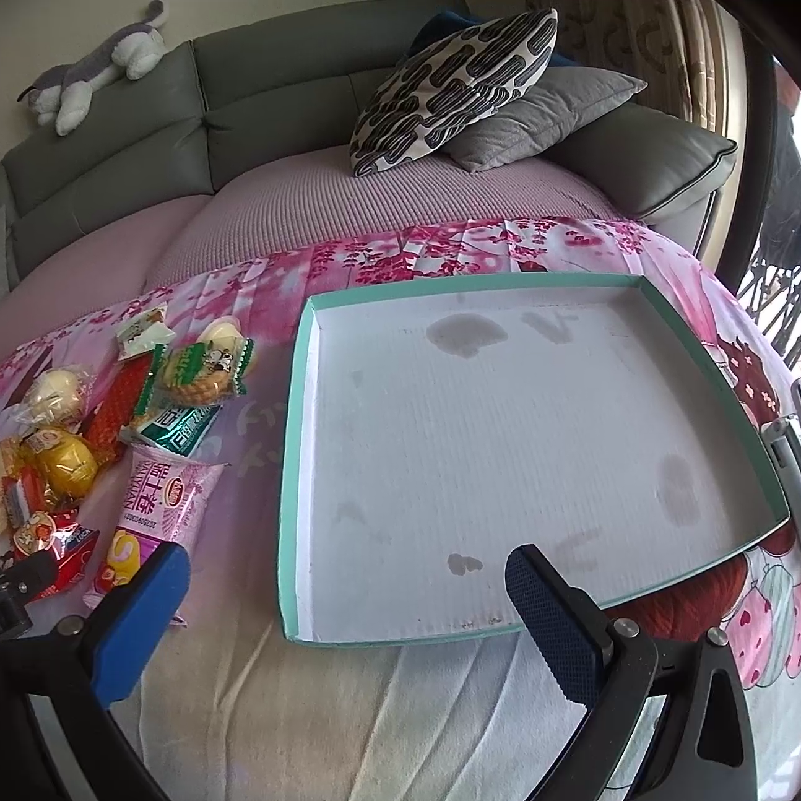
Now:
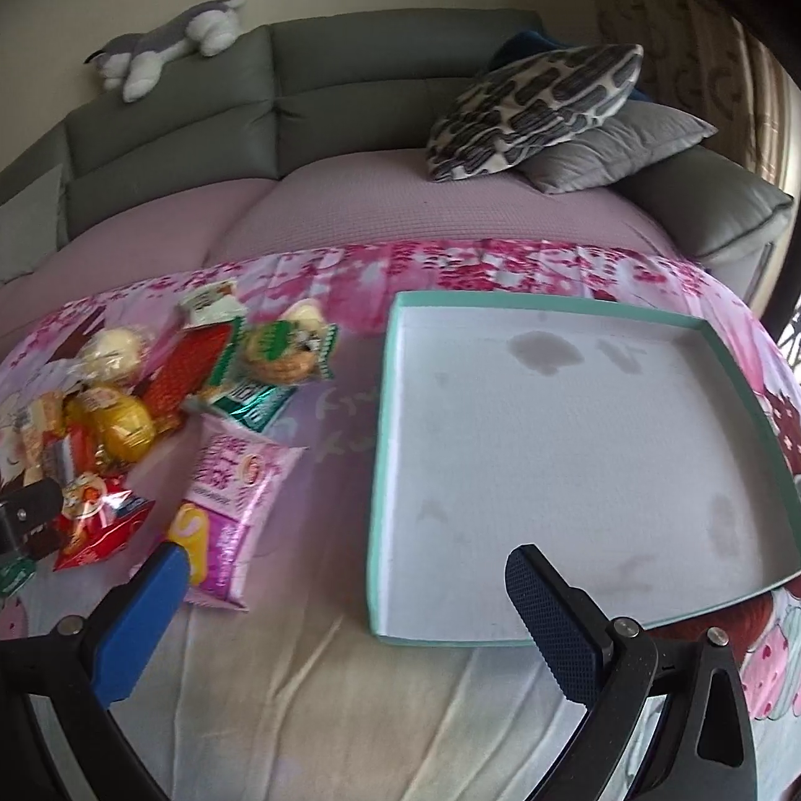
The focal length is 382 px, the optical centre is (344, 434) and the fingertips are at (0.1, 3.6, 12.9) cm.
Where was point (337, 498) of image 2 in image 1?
[259, 509]
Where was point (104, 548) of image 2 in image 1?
[61, 580]
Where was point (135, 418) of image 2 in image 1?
[76, 455]
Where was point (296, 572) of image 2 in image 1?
[226, 584]
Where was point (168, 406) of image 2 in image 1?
[107, 439]
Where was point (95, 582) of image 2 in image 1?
[60, 610]
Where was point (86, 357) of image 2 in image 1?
[30, 402]
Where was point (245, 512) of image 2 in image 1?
[171, 533]
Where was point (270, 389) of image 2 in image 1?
[191, 411]
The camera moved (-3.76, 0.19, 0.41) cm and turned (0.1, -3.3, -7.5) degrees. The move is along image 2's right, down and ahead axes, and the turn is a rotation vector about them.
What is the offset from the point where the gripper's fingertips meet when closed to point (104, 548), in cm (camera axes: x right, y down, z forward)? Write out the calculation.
Match in image 1: (61, 580)
Lens distortion: too large to triangulate
Estimated depth ≈ 17.7 cm
Right of the camera ≈ -13.5 cm
Down from the camera ≈ 6.4 cm
Offset = (right, down, depth) - fingertips = (-13.5, 6.4, 17.7) - (0.1, 3.6, 12.9) = (-13.6, 2.8, 4.8) cm
Between the fingers? no
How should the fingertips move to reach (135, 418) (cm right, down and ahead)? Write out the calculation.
Match in image 1: (76, 455)
Lens distortion: too large to triangulate
Estimated depth ≈ 22.5 cm
Right of the camera ≈ -13.9 cm
Down from the camera ≈ -1.1 cm
Offset = (right, down, depth) - fingertips = (-13.9, -1.1, 22.5) - (0.1, 3.6, 12.9) = (-14.0, -4.7, 9.6) cm
Between the fingers? no
